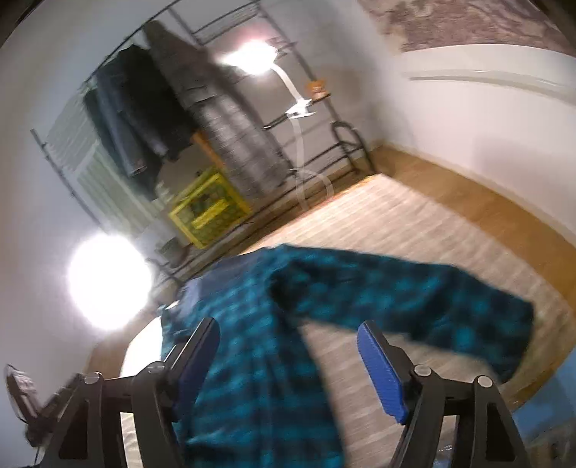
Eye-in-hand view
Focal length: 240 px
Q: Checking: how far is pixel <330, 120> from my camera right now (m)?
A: 1.408 m.
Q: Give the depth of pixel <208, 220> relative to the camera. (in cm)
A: 116.0 cm.
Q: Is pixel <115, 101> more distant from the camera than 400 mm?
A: Yes.
